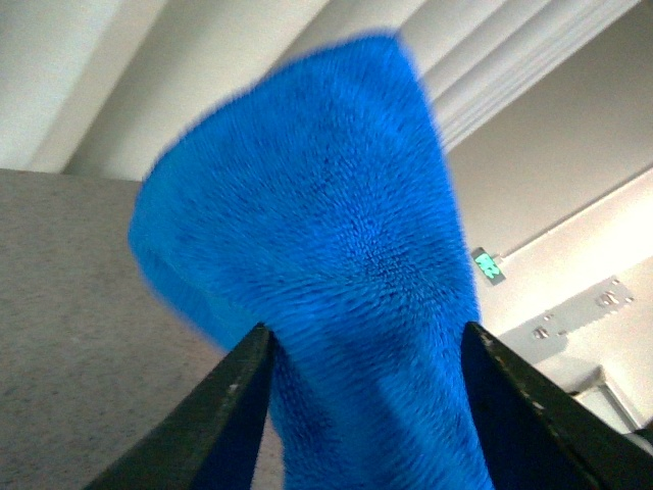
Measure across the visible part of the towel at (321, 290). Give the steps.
Actual size ≈ 8.8 cm
Edge pixels: (194, 325), (467, 251)
Size in pixels = √((467 - 194)² + (325 - 251)²) = 283 px
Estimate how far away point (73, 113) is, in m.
0.42
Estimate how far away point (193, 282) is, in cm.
11.6
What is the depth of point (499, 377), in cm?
8.1
